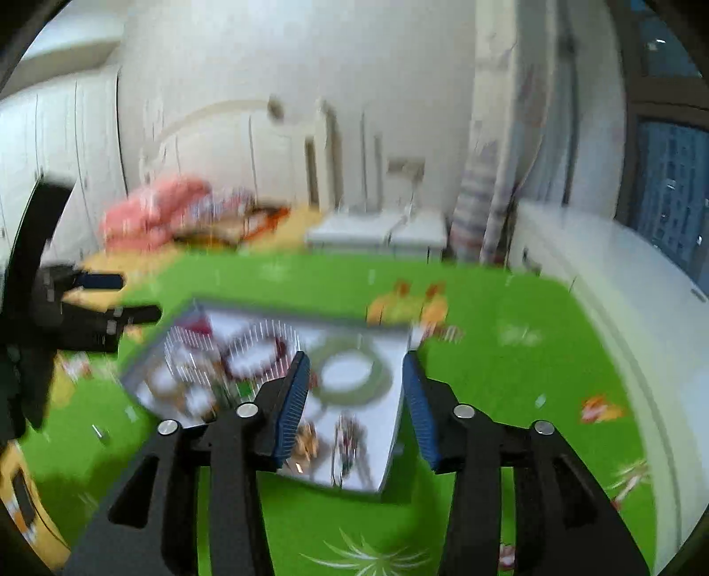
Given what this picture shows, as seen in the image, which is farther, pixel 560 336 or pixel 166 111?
pixel 166 111

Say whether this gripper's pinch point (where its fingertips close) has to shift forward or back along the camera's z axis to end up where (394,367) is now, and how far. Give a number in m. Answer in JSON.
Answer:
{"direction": "forward", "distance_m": 0.130}

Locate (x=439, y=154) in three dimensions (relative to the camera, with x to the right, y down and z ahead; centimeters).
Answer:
(38.1, -63.3, 110.0)

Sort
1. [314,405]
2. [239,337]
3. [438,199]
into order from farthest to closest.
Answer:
[438,199], [239,337], [314,405]

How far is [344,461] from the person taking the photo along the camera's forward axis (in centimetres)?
17.9

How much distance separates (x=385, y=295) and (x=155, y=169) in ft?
6.731

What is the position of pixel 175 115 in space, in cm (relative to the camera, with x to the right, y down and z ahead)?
(-120.9, -118.4, 122.9)

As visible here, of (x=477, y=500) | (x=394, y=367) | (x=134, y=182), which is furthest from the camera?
(x=134, y=182)

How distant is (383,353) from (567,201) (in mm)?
801

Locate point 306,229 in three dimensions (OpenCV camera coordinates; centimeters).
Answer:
(-21.0, -26.5, 111.2)

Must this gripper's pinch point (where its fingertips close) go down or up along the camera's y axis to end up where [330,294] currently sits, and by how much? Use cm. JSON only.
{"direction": "up", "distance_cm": 3.4}

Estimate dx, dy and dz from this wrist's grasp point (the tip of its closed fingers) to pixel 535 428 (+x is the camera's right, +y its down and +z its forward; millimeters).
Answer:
(54, 5, -67)

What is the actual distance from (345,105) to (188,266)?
1.050m

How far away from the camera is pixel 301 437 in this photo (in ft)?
0.612

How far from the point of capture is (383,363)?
0.262 metres

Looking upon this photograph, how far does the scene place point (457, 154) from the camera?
107.9 cm

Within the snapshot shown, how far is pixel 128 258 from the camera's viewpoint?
1.060m

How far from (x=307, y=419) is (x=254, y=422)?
160 millimetres

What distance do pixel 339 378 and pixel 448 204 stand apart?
117.3 centimetres

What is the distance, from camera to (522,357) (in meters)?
0.254

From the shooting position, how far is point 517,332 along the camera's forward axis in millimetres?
288

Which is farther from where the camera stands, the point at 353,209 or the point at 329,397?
the point at 353,209

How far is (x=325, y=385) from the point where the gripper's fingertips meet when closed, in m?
0.128

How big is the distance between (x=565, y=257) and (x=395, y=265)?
318mm

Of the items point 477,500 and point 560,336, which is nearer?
point 477,500

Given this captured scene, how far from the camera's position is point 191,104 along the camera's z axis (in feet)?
3.850

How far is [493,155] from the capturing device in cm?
76.1
